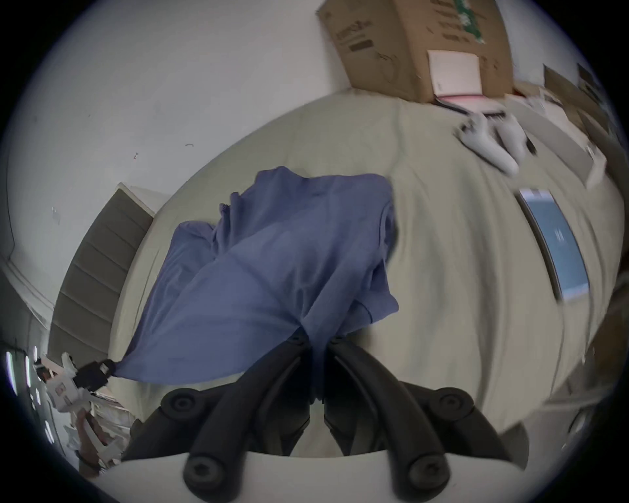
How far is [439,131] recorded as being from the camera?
249 millimetres

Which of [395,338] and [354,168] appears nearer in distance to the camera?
[395,338]

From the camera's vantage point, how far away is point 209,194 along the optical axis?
1.639 ft

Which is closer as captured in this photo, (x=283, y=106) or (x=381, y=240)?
(x=381, y=240)

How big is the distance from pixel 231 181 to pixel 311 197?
0.336 m

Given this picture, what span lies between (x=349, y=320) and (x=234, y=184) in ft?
1.482

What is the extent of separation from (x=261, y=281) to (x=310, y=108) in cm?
78.9

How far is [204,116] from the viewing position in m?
0.695

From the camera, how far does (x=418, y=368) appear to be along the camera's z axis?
0.359ft

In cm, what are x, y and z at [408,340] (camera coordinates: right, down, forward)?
(7.4, 7.0, 12.5)

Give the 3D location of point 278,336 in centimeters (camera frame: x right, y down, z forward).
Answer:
(-3.5, 8.2, 16.6)

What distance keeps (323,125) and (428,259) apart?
18.08 inches

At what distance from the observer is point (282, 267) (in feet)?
0.638

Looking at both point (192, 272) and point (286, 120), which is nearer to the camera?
point (192, 272)

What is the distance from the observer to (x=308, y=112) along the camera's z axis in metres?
0.599

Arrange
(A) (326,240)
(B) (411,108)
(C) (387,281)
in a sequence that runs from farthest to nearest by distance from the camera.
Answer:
(B) (411,108) → (A) (326,240) → (C) (387,281)

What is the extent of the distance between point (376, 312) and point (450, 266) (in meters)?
0.081

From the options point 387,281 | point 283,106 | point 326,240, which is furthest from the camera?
point 283,106

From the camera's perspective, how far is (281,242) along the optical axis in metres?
0.209

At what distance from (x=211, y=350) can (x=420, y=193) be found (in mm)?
319

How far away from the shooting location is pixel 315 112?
22.37 inches

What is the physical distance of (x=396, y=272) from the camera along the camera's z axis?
15.9 centimetres

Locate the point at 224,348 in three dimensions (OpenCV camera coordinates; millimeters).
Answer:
(-103, 110, 179)
